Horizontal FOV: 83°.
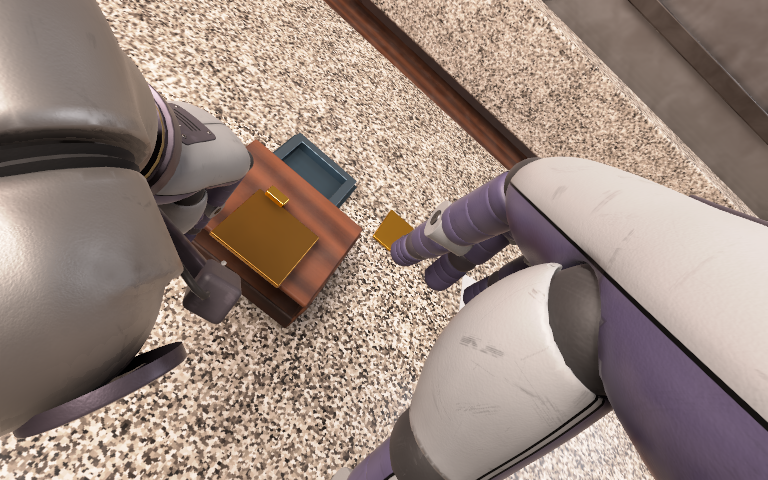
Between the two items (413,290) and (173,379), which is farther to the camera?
(413,290)

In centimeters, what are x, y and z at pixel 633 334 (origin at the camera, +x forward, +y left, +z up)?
(6.3, -3.6, -1.4)

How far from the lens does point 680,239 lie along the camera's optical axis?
6.7 centimetres

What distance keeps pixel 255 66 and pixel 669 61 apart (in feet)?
3.12

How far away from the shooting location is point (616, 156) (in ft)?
3.41

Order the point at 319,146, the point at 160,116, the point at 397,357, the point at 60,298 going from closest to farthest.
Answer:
1. the point at 60,298
2. the point at 160,116
3. the point at 397,357
4. the point at 319,146

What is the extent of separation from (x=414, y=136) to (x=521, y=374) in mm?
831

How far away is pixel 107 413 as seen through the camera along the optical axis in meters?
0.40

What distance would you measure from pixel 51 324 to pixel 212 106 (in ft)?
2.00

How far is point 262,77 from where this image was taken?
2.371ft

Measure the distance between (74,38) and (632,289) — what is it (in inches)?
5.44

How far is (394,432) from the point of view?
4.26 inches

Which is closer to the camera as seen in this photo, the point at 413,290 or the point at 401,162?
the point at 413,290

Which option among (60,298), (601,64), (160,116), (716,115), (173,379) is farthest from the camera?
(716,115)

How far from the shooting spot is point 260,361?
494 millimetres

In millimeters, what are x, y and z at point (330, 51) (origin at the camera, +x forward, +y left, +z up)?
(863, 107, 376)

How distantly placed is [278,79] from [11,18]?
68.8 centimetres

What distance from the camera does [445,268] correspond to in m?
0.21

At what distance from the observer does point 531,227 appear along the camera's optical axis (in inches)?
4.07

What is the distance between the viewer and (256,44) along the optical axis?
75.5 cm

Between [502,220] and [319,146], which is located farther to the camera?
[319,146]

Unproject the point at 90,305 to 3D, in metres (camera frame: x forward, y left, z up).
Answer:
(0.100, 0.068, -0.015)

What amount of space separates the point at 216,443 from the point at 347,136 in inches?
20.49
